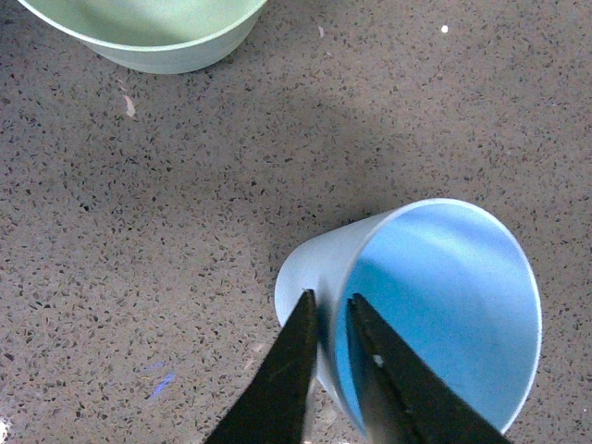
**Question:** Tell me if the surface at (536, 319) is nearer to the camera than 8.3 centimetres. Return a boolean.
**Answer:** false

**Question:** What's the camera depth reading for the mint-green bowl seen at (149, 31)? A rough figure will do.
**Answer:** Close to 18 centimetres.

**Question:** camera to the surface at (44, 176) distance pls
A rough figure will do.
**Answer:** Depth: 17 centimetres.

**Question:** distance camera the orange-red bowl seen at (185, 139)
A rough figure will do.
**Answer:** I can't answer that: there isn't an orange-red bowl in the photo.

